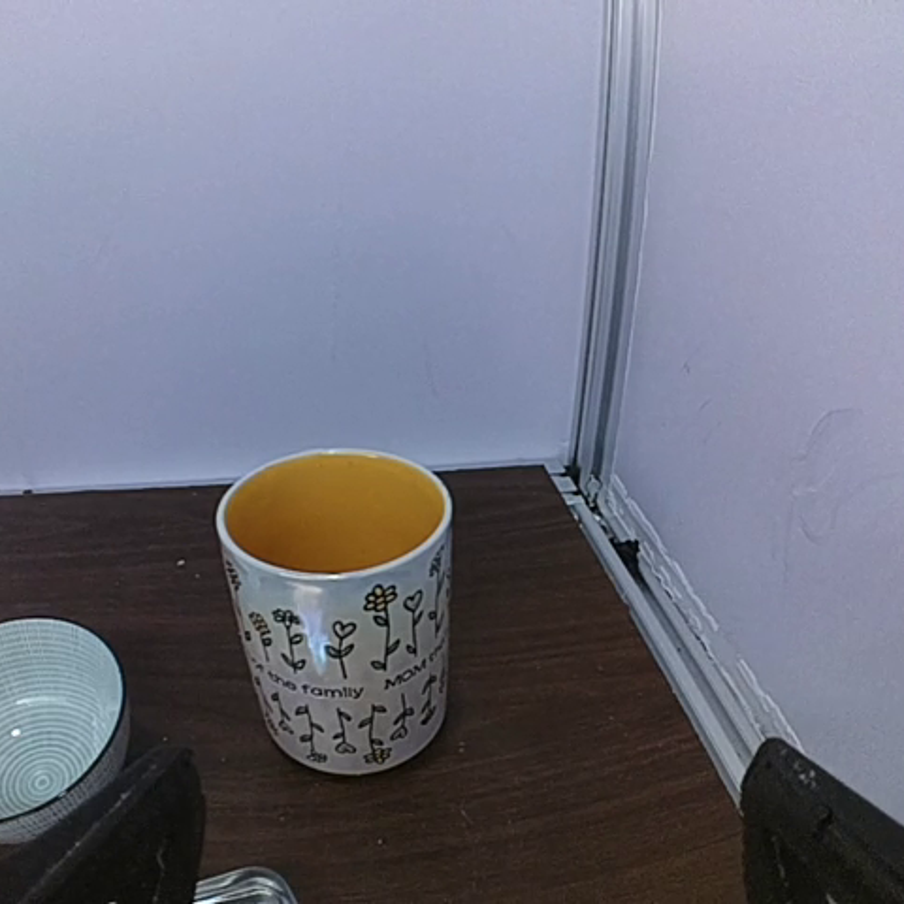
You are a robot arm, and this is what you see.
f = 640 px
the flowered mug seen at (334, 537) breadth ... 8 cm
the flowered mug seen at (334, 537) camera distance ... 27 cm
